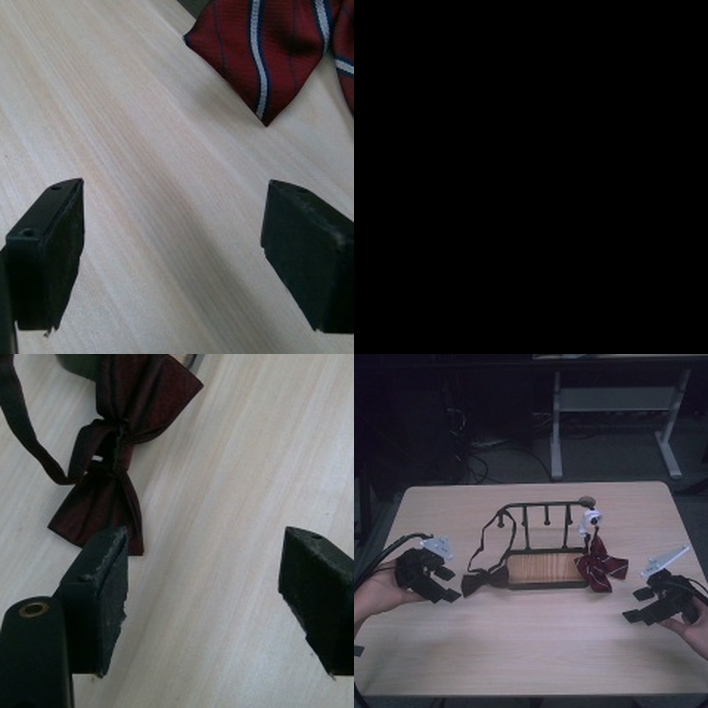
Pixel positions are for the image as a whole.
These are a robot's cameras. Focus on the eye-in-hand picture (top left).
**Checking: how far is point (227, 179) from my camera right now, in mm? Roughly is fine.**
roughly 162 mm

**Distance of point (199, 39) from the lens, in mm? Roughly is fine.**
roughly 146 mm

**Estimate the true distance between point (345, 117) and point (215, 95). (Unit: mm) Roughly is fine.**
roughly 64 mm

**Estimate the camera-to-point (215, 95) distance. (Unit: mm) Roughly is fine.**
roughly 174 mm

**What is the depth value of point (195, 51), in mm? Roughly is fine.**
roughly 147 mm

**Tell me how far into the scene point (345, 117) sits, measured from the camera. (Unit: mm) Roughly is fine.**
roughly 168 mm

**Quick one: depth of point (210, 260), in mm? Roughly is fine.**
roughly 153 mm

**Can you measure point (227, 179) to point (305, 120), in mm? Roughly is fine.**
roughly 50 mm

